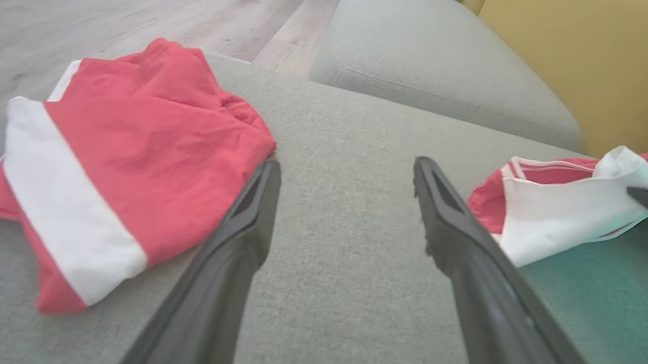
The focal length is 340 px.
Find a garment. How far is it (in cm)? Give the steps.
Location: (137, 151)
Endpoints: (32, 247), (208, 65)
Span in pixels = sqrt((208 - 32)^2 + (247 - 65)^2) = 253 px
Actual span: about 15.7 cm
Depth = focal length * actual span / span in pixels = 340 * 15.7 / 253 = 21.1 cm
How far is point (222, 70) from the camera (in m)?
0.421
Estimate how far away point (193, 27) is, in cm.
141.2
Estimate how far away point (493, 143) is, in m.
0.417
